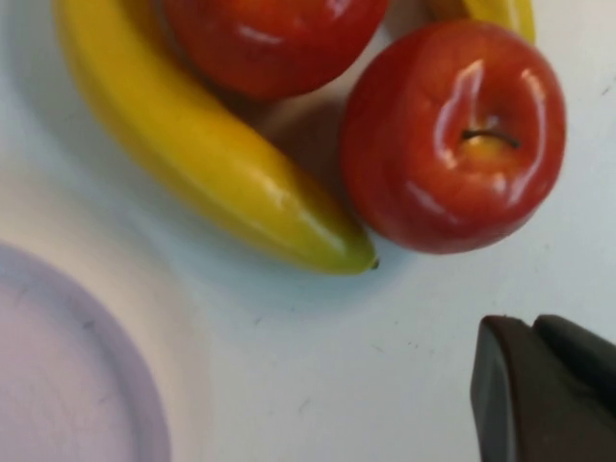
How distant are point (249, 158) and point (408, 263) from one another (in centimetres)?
9.1

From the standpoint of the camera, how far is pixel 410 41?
19.8 centimetres

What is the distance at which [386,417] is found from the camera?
0.26 meters

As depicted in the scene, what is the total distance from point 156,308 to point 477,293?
0.469 feet

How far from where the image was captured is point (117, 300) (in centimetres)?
25.0

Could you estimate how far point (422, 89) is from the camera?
0.19 meters

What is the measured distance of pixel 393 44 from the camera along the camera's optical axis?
8.10 inches

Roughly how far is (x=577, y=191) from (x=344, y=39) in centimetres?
14.0

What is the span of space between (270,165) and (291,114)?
0.04 meters

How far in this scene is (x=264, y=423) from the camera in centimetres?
25.7

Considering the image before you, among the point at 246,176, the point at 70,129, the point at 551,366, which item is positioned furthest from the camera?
the point at 70,129

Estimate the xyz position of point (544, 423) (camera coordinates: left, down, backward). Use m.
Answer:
(-0.029, 0.022, -0.071)

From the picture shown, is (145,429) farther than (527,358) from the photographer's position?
Yes

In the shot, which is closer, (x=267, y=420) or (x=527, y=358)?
(x=527, y=358)

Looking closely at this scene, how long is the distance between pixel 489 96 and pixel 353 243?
7.2cm

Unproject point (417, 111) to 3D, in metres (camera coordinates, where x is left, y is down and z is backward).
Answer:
(-0.036, -0.041, -0.186)

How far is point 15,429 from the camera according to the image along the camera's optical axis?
0.25 meters

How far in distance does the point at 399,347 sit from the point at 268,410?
0.07m

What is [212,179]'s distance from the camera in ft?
0.69

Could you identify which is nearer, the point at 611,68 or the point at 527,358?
the point at 527,358

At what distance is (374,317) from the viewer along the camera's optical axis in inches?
10.24

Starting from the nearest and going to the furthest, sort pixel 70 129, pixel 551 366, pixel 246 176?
1. pixel 551 366
2. pixel 246 176
3. pixel 70 129

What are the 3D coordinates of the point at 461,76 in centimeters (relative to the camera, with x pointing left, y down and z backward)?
(-5.0, -5.2, -18.6)
